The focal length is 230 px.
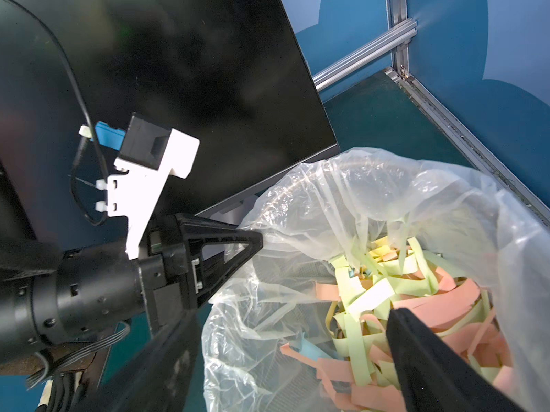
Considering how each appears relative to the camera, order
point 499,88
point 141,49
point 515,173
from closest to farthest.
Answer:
point 141,49
point 499,88
point 515,173

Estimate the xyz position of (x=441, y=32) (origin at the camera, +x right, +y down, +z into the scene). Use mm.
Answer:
(336, -328, 433)

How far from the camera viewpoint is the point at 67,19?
0.686 feet

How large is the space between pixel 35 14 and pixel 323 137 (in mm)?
306

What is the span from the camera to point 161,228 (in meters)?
0.186

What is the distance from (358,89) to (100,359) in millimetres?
948

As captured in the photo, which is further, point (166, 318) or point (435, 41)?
point (435, 41)

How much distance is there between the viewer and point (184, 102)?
26.9 centimetres

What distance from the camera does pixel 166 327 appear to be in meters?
0.091

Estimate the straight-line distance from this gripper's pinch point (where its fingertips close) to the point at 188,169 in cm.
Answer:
12.7

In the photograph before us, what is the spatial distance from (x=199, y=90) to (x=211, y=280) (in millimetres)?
192

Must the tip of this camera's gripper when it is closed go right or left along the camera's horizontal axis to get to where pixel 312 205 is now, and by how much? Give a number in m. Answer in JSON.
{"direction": "right", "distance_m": 0.033}

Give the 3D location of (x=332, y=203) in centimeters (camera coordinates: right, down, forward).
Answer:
(5.8, -0.3, 23.0)

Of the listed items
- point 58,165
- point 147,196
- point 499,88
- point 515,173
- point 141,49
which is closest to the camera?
point 147,196

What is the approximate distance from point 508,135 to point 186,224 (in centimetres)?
53.5

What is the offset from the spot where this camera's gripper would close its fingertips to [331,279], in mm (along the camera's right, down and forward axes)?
(63, 36, 183)

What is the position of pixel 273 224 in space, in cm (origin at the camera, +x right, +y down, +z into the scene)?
(-0.1, 1.7, 23.6)

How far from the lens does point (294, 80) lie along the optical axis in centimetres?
26.3

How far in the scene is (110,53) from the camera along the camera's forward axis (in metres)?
0.229

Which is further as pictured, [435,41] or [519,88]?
[435,41]

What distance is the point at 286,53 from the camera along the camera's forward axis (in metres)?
0.243

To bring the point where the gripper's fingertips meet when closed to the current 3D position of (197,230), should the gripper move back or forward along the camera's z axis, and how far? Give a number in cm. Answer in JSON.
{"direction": "forward", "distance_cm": 9.9}

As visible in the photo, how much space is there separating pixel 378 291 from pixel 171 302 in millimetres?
184

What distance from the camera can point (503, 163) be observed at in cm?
41.5

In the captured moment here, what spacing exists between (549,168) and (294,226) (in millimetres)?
421

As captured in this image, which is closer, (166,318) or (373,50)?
(166,318)

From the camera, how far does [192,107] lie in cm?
27.4
